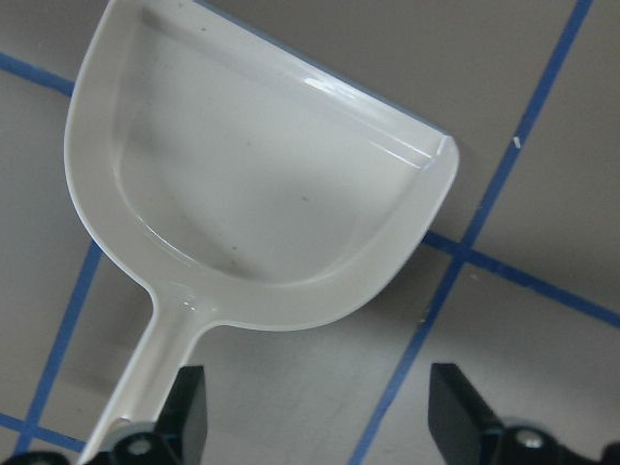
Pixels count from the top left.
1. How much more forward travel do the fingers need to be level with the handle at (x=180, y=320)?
154 mm
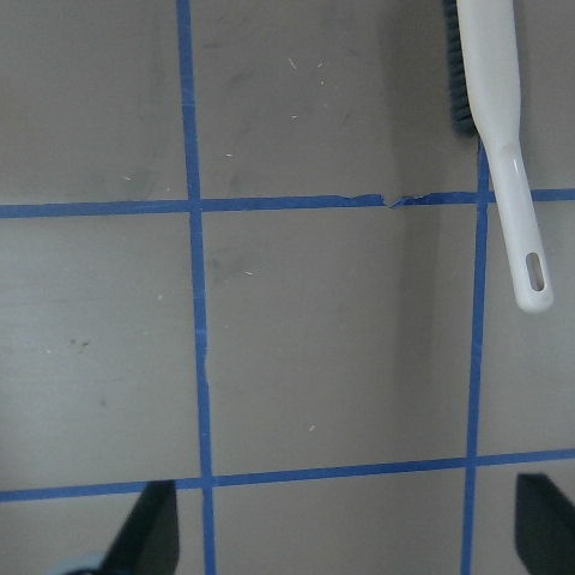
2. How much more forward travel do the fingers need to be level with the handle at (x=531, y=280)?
245 mm
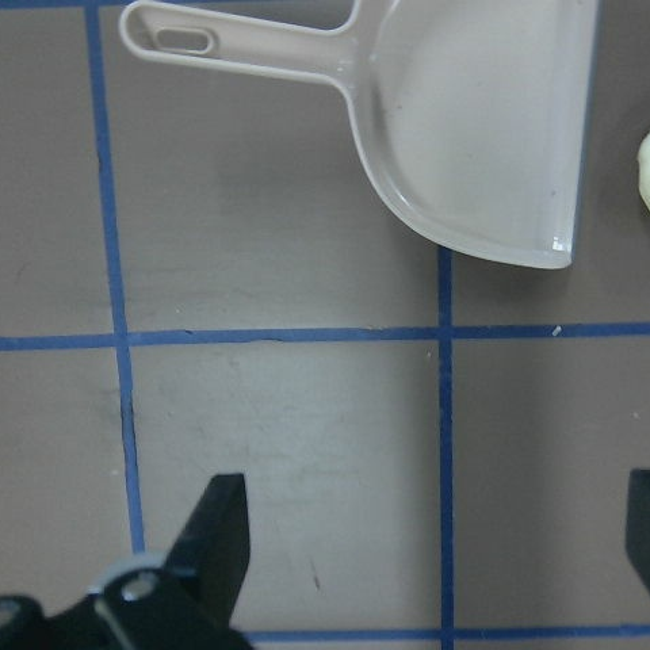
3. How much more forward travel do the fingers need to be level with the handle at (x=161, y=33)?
239 mm
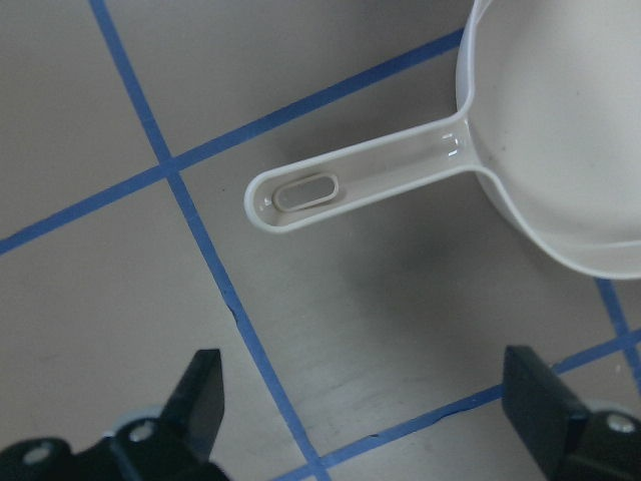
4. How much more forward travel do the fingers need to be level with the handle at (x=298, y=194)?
96 mm
